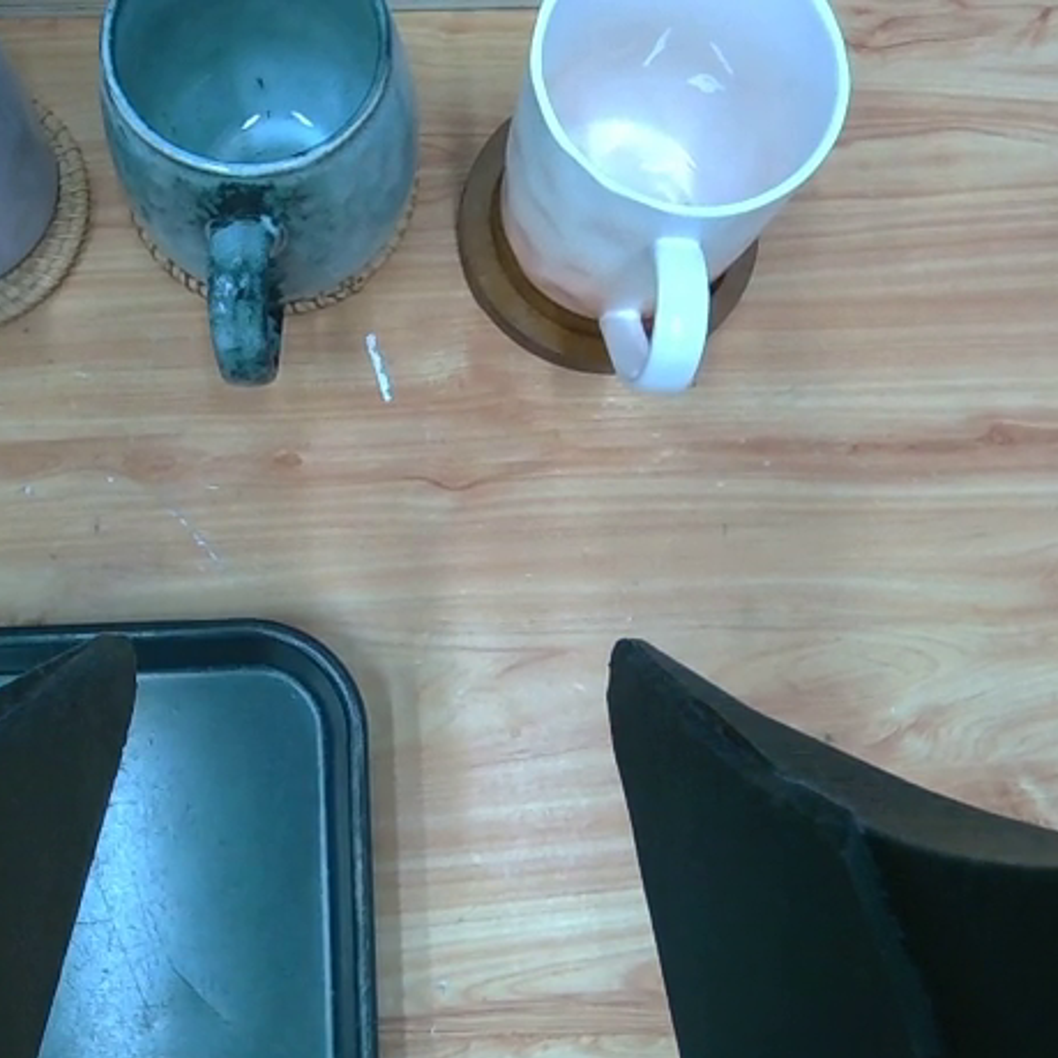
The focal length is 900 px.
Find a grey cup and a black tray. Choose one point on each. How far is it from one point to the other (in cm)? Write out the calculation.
Grey cup: pixel (261, 116), depth ≈ 31.9 cm
Black tray: pixel (220, 966), depth ≈ 29.6 cm
Offset in the image plane ≈ 29.4 cm
Depth offset = 31.9 - 29.6 = 2.3 cm
Total distance = √(offset in the image plane² + depth offset²) = √(29.4² + 2.3²) = 29.5 cm
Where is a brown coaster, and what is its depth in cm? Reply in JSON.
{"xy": [538, 323], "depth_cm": 32.0}
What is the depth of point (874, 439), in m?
0.33
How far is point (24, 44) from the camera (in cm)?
34.2
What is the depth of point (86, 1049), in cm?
29.1
